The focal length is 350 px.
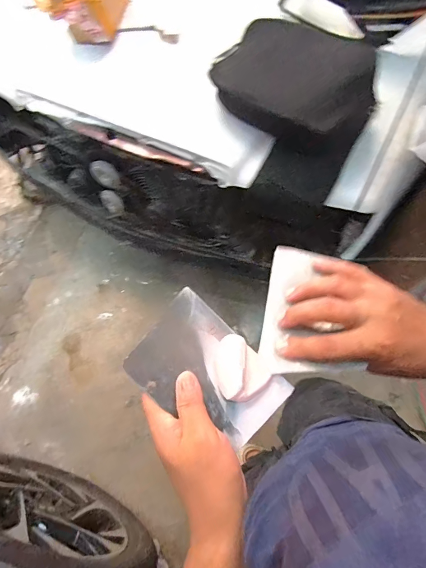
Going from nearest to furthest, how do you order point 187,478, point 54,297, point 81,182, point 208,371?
point 187,478, point 208,371, point 81,182, point 54,297

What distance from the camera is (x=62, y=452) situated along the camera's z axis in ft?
4.621

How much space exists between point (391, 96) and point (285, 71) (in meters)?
0.420

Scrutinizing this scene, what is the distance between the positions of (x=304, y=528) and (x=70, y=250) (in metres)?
1.705

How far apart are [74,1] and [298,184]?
76.1 centimetres

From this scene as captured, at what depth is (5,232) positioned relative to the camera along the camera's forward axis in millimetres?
1728

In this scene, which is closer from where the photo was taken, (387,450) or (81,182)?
(387,450)

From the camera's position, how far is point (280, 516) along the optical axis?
35.1 centimetres

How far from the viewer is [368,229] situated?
1047 millimetres

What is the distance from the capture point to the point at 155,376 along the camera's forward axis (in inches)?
12.48

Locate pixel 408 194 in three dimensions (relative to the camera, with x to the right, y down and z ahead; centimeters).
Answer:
(58.9, -26.9, 104.6)

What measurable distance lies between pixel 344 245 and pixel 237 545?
3.213 feet

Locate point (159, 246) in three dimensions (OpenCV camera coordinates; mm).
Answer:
(-199, -141, 1301)

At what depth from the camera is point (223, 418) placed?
31.8 cm

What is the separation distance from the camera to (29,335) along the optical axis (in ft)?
5.159

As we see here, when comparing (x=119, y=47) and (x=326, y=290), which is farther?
(x=119, y=47)

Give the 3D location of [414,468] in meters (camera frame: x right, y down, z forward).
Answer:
(0.193, 0.177, 0.333)

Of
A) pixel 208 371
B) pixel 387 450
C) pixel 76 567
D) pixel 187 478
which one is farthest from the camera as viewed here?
pixel 76 567

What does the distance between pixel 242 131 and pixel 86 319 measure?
1.120 metres

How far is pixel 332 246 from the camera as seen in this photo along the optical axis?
3.628 ft

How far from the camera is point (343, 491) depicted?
332 mm

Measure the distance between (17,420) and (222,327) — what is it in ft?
4.589

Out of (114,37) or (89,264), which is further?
(89,264)
